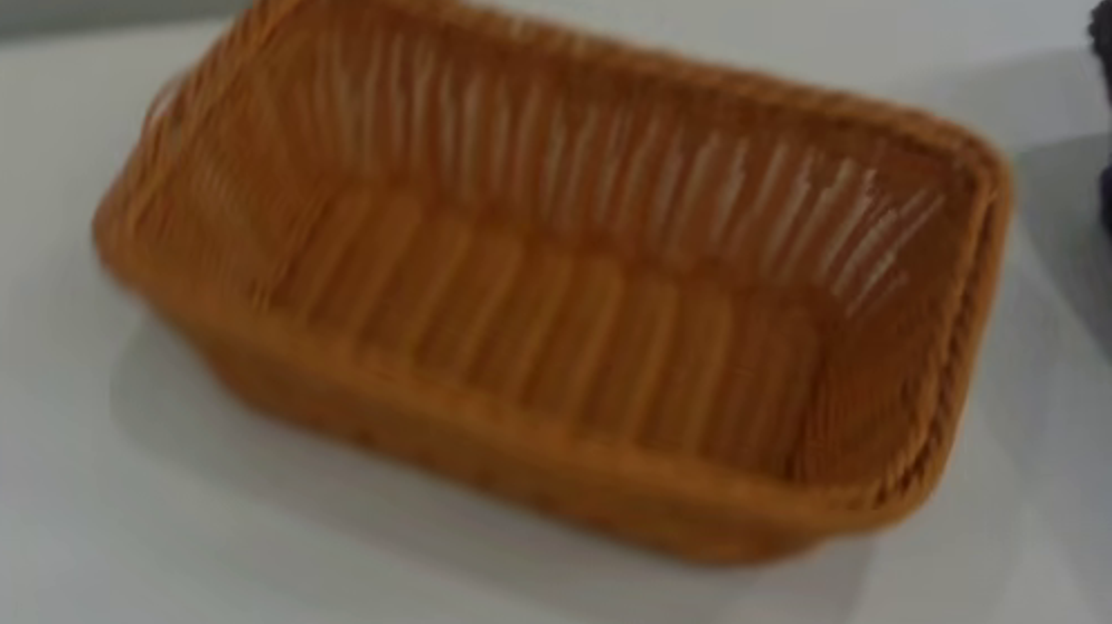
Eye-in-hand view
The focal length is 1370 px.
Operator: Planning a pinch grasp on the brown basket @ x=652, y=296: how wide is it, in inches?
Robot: 7.4 inches
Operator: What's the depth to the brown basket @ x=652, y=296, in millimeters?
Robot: 573 millimeters
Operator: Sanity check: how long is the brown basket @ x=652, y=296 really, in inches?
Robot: 11.8 inches
